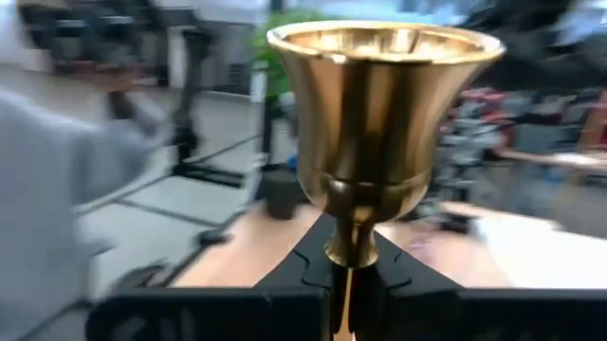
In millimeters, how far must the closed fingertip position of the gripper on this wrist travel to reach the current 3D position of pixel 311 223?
571

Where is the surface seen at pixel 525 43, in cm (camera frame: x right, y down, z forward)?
(22.8, -13.4, 31.3)

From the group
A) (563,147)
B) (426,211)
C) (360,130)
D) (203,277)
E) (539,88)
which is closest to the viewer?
(360,130)

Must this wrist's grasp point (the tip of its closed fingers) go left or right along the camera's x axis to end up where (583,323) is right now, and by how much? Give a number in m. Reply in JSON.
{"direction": "right", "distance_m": 0.021}

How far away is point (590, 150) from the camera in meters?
2.213

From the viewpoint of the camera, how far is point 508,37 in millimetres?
325

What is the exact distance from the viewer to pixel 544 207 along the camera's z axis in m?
3.134

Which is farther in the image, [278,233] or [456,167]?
[456,167]

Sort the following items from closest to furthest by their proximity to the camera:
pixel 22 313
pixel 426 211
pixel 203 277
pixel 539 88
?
pixel 539 88, pixel 203 277, pixel 22 313, pixel 426 211

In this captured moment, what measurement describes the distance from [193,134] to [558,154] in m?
2.304

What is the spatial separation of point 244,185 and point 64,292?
0.426 metres

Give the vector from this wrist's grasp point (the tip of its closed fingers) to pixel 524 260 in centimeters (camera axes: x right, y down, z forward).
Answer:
(24.5, 8.5, 24.4)

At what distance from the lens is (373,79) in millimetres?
53

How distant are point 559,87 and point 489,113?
2058 millimetres

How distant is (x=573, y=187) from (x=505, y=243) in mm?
4753

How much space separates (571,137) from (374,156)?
283.3cm

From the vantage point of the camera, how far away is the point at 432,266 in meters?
0.562

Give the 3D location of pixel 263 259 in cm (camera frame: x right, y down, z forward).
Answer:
(-7.3, 15.0, 53.2)

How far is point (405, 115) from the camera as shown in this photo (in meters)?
0.057

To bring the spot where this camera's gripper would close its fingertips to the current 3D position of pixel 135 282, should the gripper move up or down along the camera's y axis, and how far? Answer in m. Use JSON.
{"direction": "down", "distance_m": 0.122}

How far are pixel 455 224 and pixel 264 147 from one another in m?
0.484

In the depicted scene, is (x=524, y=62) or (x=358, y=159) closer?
(x=358, y=159)

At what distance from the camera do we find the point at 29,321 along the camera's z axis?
1.835 ft

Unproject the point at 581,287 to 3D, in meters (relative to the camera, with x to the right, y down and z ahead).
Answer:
(0.291, 0.121, 0.320)

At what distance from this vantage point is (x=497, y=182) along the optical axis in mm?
3597

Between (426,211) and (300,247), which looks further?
(426,211)

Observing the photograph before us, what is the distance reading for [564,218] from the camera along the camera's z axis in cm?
291.8
